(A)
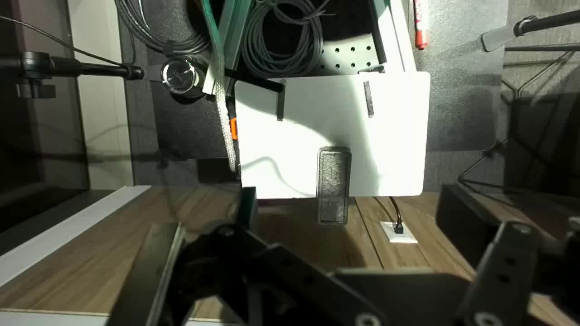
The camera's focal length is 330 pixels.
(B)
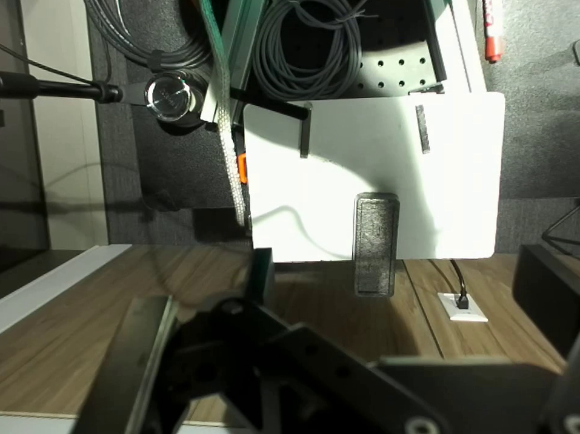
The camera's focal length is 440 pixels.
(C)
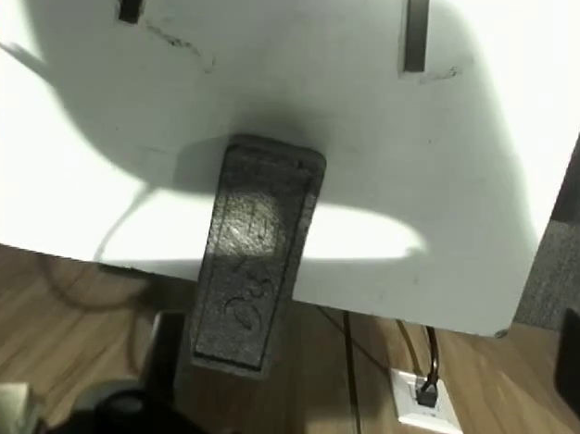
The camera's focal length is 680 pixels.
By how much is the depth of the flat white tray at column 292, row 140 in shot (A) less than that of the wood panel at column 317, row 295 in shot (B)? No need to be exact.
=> 25 in
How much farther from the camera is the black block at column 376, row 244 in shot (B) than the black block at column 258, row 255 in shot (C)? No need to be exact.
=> 8 in
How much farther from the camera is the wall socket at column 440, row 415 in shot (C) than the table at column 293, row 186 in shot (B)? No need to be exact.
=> 15 in
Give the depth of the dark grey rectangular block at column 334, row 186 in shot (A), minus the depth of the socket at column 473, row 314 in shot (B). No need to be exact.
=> -21 in
